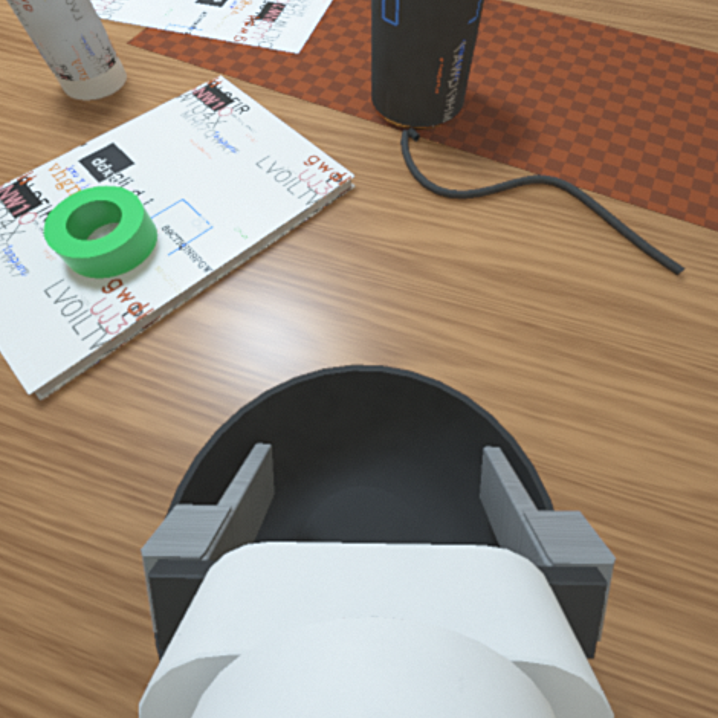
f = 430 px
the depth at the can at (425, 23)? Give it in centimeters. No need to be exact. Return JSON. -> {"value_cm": 26}
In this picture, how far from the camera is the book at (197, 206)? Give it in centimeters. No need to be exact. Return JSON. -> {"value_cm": 29}
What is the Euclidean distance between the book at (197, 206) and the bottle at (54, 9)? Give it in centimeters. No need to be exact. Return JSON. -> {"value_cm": 17}
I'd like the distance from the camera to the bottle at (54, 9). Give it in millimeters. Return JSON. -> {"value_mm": 301}
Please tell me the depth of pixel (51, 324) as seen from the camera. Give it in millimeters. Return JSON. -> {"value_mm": 247}
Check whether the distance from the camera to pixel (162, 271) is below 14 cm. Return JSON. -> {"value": false}
